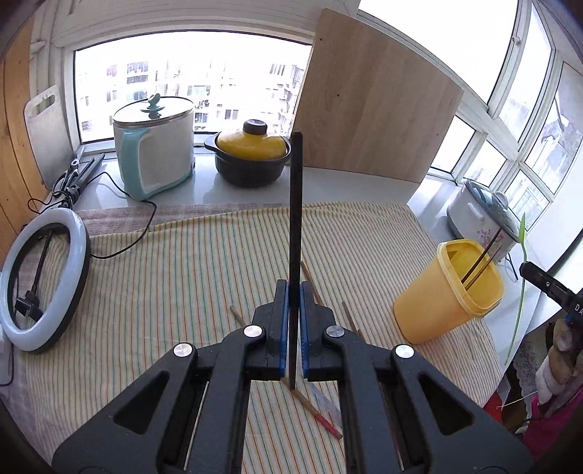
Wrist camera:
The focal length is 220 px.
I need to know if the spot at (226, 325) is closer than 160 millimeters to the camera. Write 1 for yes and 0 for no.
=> 0
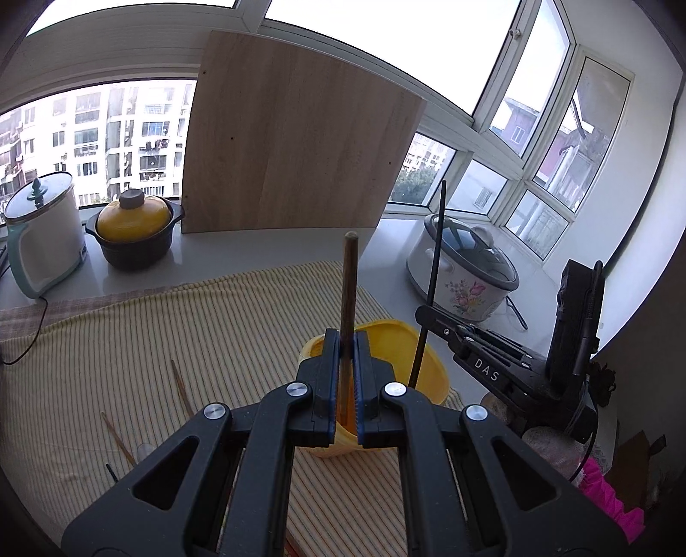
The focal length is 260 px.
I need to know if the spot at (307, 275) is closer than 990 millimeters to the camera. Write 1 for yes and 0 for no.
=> 1
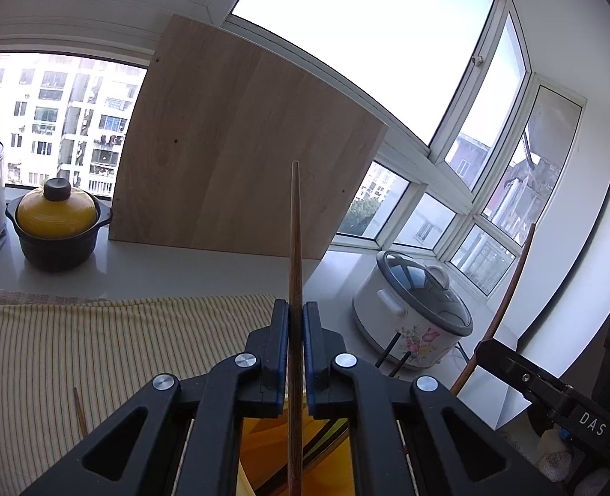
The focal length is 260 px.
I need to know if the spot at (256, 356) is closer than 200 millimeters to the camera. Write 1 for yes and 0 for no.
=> 1
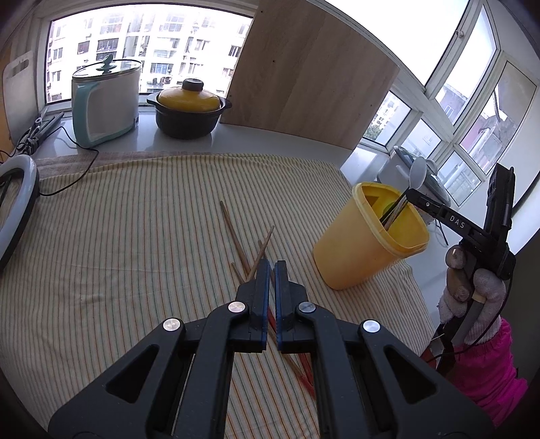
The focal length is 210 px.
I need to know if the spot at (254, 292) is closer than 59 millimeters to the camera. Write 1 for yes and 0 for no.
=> 0
